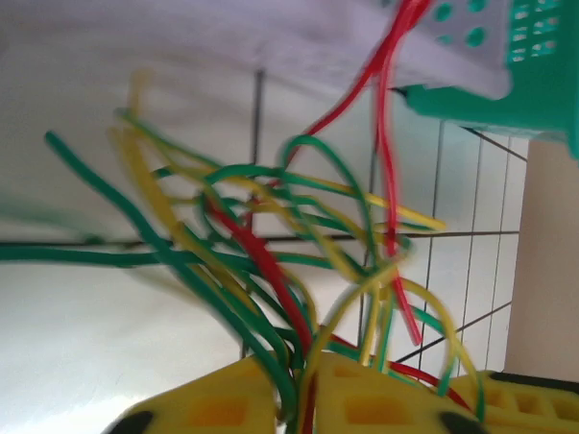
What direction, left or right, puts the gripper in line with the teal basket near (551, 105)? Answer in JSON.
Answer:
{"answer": "right"}
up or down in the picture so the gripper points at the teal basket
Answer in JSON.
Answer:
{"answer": "up"}
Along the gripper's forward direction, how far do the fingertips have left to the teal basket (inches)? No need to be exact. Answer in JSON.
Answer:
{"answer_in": 5}
